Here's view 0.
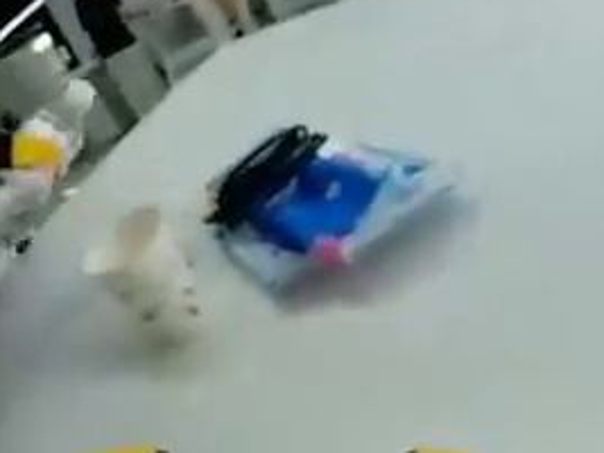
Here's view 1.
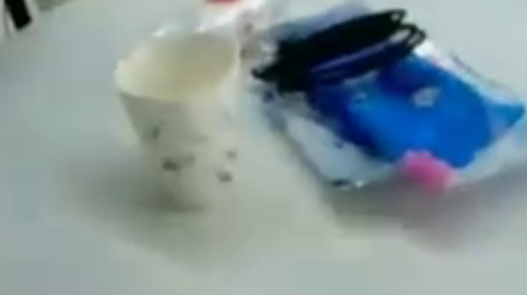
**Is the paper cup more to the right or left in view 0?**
left

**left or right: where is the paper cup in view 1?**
left

